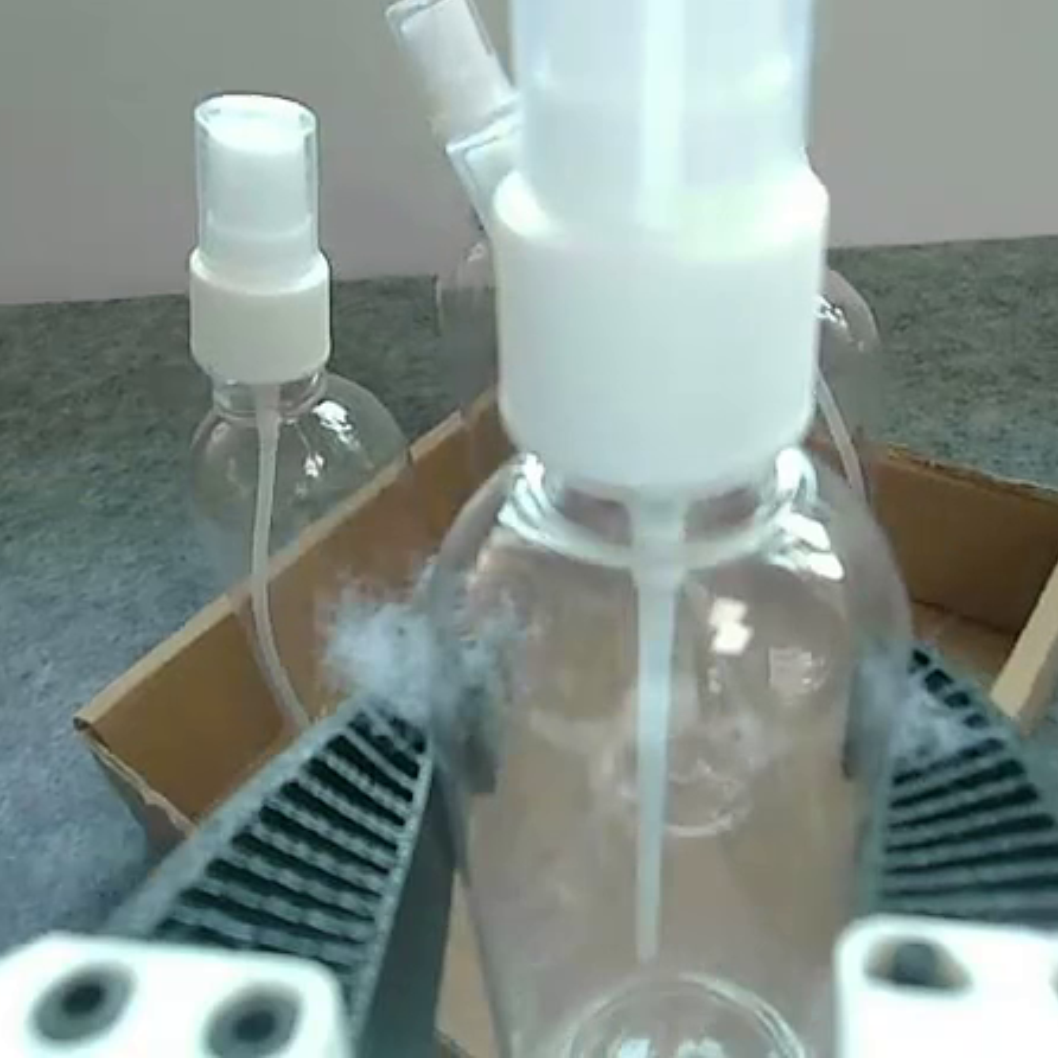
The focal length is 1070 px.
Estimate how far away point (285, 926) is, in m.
0.08
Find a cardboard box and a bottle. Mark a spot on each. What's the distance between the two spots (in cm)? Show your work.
Cardboard box: pixel (999, 558), depth ≈ 23.5 cm
Bottle: pixel (292, 440), depth ≈ 18.5 cm
Gap across the image ≈ 14.4 cm
Depth gap = 23.5 - 18.5 = 5.0 cm
Straight-line distance = √(gap across the image² + depth gap²) = √(14.4² + 5.0²) = 15.2 cm
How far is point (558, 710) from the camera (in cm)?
8.0
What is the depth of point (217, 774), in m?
0.24
